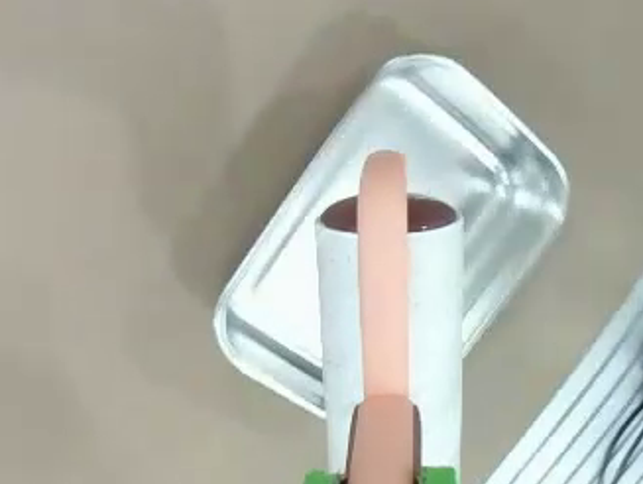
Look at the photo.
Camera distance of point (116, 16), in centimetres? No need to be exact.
35 cm
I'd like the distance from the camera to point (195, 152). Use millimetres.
376 mm
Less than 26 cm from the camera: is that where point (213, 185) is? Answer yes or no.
no
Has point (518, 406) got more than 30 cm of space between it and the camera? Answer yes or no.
yes
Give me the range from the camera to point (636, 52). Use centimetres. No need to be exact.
43 cm
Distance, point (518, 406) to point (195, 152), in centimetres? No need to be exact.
27 cm
